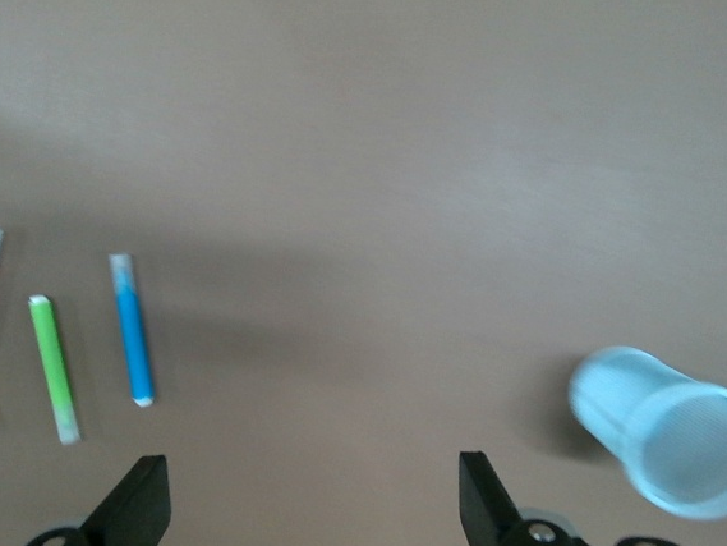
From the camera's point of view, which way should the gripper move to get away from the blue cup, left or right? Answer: left
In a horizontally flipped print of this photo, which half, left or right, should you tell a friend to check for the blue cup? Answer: left
